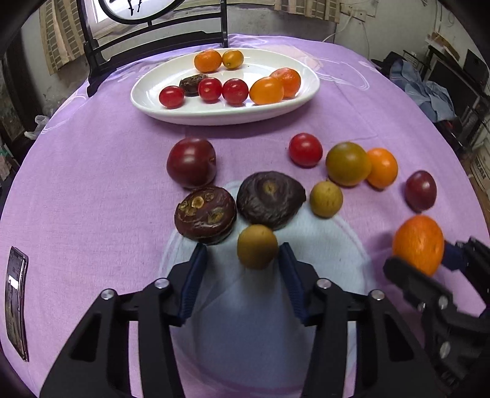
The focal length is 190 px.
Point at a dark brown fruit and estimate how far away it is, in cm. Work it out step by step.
Pixel: (269, 198)
Opposite edges: (244, 180), (293, 216)
Span in the image = √((293 − 244)² + (216 − 180)²) = 61 px
True span ≈ 4.2 cm
Distance from the camera = focal length × true span ÷ span in the image = 190 × 4.2 ÷ 61 = 13.1 cm
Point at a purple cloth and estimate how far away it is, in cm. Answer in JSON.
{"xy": [92, 200], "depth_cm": 14.4}
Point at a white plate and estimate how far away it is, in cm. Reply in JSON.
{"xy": [261, 62], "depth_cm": 26.8}
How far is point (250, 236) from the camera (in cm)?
11.0
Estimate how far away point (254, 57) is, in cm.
26.9
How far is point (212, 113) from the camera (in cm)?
14.5
